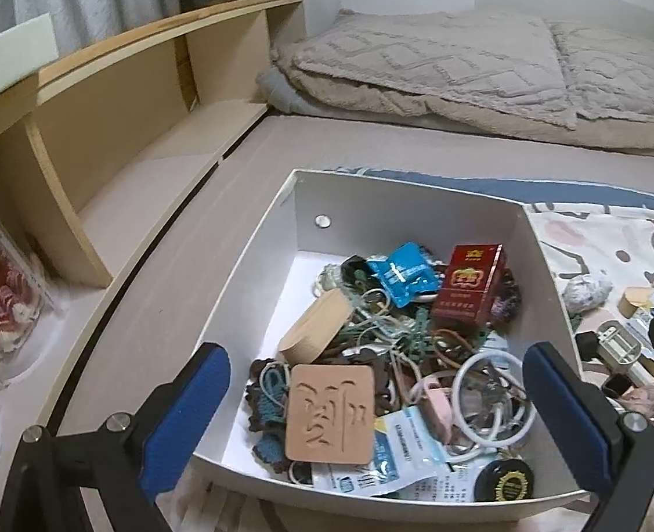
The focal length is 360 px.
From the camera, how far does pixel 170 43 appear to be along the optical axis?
73.4 centimetres

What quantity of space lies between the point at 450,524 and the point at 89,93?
2.763ft

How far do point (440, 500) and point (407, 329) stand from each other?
0.162 meters

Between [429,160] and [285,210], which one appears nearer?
[285,210]

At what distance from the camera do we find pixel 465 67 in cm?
69.3

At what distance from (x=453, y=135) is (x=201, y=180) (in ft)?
1.795

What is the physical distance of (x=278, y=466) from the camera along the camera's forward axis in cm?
23.3

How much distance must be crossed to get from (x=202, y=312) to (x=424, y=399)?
26.9cm

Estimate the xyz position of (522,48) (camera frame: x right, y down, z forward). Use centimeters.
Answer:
(48.3, -55.5, 68.2)

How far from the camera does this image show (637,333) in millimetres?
285

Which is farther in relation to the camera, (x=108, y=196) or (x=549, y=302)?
(x=108, y=196)

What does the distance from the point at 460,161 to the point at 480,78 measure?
257 mm

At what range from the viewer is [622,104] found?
60.1 centimetres

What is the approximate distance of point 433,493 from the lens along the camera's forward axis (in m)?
0.222

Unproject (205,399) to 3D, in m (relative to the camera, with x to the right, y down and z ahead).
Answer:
(-0.036, 0.038, 0.094)

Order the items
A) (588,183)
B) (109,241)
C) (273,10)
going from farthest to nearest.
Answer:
(273,10), (588,183), (109,241)

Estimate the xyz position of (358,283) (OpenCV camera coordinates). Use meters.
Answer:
(0.034, 0.019, 0.382)

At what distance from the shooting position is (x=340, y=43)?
740 millimetres

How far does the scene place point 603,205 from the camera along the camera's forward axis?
0.440 meters

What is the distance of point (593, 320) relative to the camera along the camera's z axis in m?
0.333

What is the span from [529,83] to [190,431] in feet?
2.957

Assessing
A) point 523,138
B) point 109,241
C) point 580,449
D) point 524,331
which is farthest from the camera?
point 523,138

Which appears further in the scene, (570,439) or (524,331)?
(524,331)
